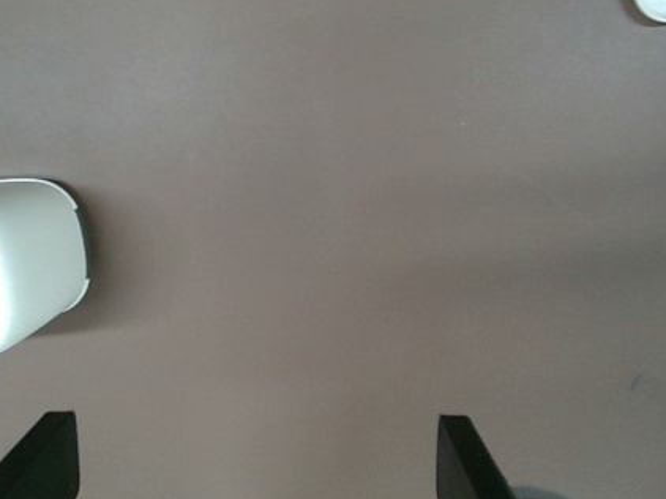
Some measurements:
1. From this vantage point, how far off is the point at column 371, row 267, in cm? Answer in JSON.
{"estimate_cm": 60.0}
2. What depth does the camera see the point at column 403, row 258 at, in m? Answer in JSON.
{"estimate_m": 0.599}
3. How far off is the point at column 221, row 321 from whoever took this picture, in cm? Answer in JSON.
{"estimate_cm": 60.7}
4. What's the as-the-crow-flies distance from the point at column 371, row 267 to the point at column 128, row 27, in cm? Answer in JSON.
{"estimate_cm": 32.3}
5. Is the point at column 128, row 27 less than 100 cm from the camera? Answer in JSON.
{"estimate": true}
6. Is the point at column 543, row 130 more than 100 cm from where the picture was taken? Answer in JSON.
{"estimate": false}
